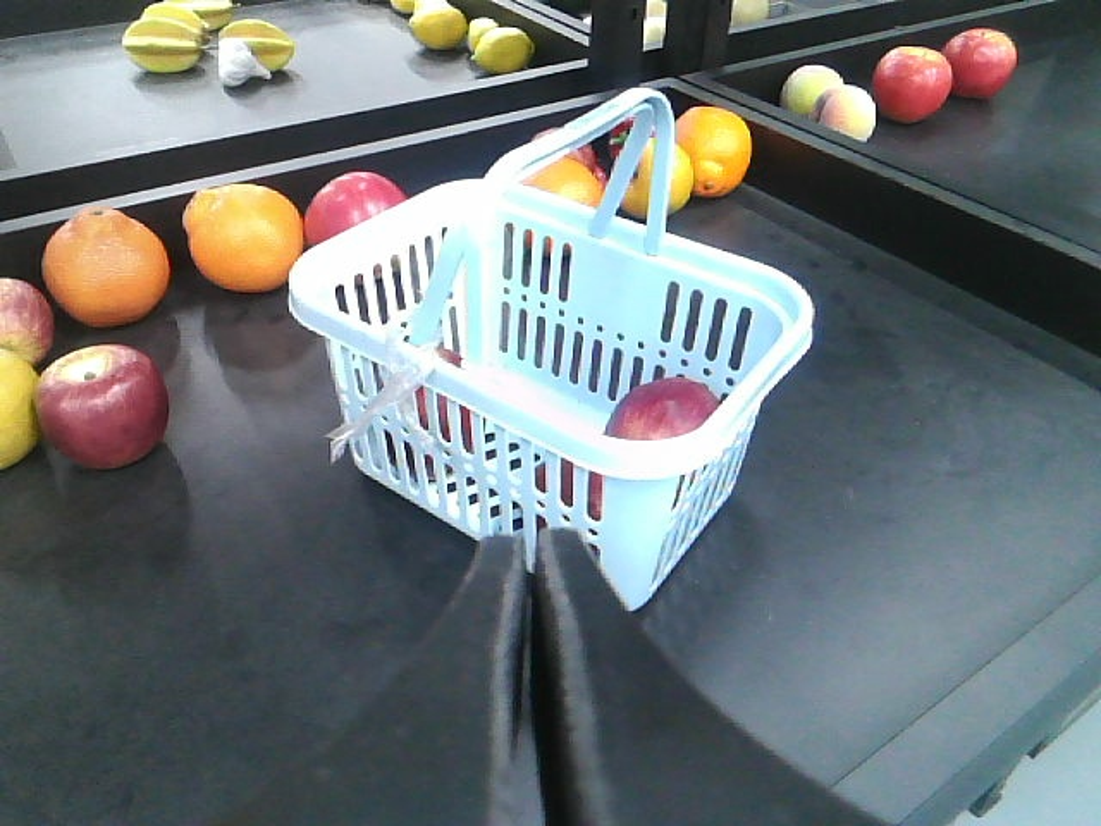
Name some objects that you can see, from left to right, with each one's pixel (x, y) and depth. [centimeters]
1. red apple: [102, 406], 54.6 cm
2. orange fruit: [104, 267], 67.0 cm
3. yellow fruit: [159, 45], 116.4 cm
4. orange fruit: [241, 236], 70.9 cm
5. yellow fruit: [270, 45], 116.8 cm
6. white plastic basket: [334, 260], 51.7 cm
7. red apple: [351, 198], 72.5 cm
8. yellow fruit: [479, 26], 125.5 cm
9. yellow fruit: [501, 49], 119.5 cm
10. orange fruit: [568, 176], 78.2 cm
11. red apple: [659, 408], 52.1 cm
12. orange fruit: [716, 141], 87.8 cm
13. red apple: [910, 83], 108.0 cm
14. red apple: [981, 61], 114.1 cm

